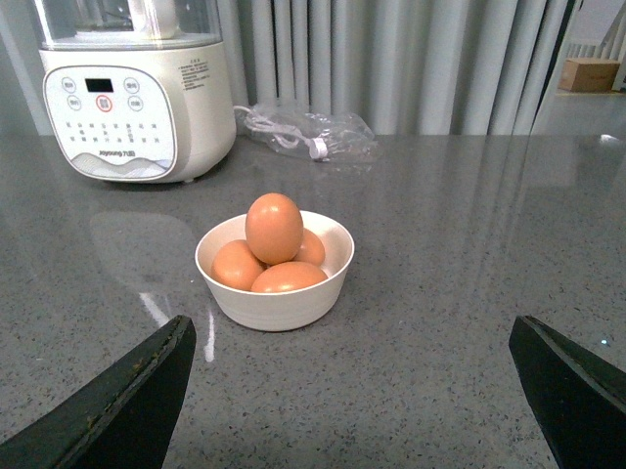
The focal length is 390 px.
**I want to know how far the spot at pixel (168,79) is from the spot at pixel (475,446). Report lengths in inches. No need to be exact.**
17 in

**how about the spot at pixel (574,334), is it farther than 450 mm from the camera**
No

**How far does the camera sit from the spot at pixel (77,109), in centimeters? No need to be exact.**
44 cm

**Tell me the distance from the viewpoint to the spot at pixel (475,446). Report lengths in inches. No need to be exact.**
8 in

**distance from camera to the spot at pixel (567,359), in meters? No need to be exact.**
0.08 m

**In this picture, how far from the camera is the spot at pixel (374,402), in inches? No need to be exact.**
9 in

